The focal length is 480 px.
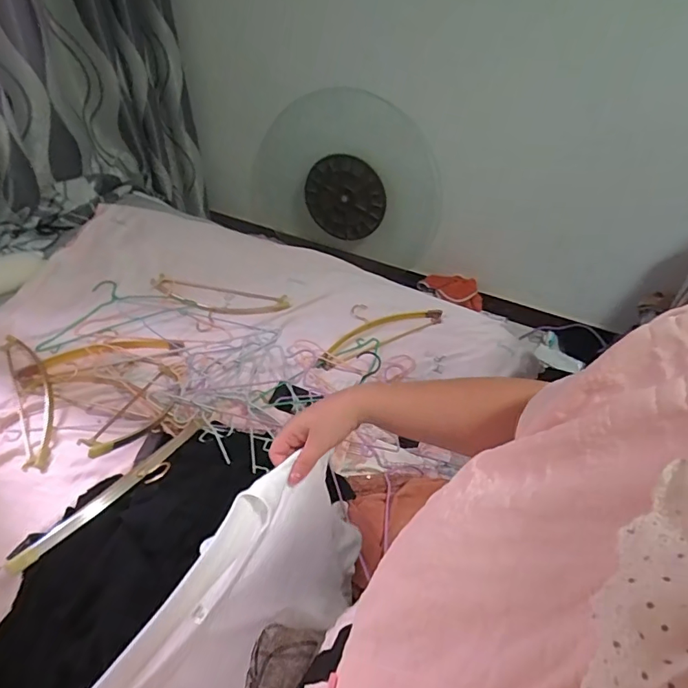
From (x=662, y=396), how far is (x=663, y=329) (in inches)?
1.67

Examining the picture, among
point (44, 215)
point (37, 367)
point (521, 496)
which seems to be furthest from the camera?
point (44, 215)

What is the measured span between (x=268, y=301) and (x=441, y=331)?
1.481 feet

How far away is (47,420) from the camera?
39.29 inches

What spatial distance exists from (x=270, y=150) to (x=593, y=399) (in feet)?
5.214

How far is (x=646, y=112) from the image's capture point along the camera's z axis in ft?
3.096

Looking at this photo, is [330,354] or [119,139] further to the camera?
[119,139]

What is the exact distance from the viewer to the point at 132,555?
66.4 cm

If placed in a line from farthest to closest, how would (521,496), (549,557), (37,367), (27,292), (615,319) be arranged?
(615,319) → (27,292) → (37,367) → (521,496) → (549,557)

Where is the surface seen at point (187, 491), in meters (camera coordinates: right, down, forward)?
(-0.236, 0.223, 0.720)

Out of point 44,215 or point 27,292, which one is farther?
point 44,215

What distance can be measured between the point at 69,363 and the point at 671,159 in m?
1.489

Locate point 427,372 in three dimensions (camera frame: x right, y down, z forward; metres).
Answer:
(0.195, 0.066, 1.121)

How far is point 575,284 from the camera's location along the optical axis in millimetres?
1639

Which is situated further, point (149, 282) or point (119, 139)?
point (119, 139)

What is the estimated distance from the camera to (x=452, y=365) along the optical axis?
1.125m

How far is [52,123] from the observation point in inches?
51.08

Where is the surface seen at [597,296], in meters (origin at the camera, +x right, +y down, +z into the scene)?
(0.891, -0.167, 1.676)

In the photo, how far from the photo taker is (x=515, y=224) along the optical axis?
4.808ft

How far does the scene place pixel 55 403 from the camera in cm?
102.0

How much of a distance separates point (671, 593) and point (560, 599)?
0.050 metres

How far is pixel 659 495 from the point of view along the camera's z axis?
0.591ft

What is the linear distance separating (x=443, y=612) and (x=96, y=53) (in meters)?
1.592
